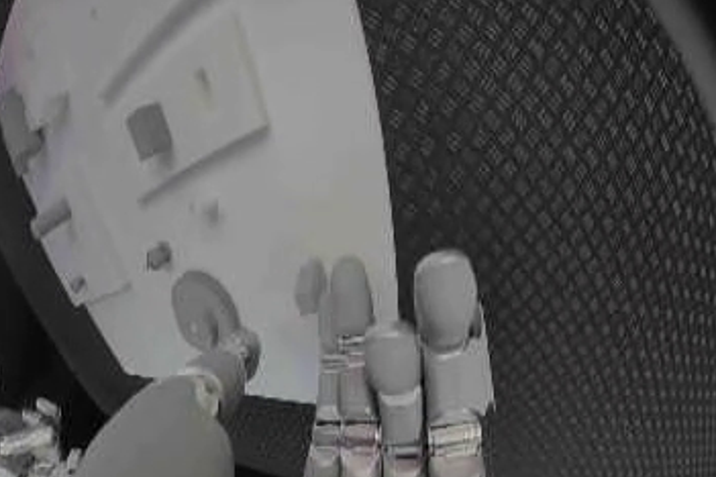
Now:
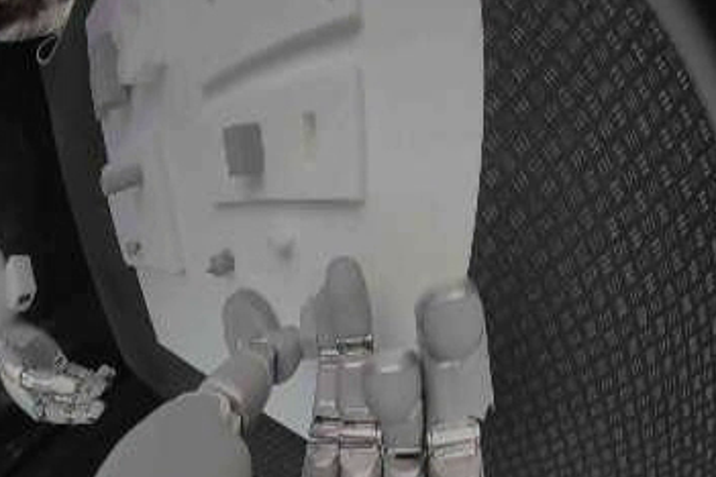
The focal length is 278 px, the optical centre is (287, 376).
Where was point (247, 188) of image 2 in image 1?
[162, 167]
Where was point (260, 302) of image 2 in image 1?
[202, 277]
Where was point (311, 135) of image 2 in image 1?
[206, 90]
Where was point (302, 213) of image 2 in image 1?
[217, 167]
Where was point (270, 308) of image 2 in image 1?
[213, 278]
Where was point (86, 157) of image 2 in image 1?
[17, 221]
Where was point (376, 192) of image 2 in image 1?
[278, 115]
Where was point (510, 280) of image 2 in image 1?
[429, 140]
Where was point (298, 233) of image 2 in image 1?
[219, 189]
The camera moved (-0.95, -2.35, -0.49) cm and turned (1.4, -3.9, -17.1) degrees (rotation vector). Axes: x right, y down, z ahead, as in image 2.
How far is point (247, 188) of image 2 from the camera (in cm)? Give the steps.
Match in image 1: (162, 167)
Lens distortion: too large to triangulate
Depth by eye ≈ 15.3 cm
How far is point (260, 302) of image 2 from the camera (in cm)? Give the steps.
Match in image 1: (202, 277)
Lens distortion: too large to triangulate
Depth by eye ≈ 19.9 cm
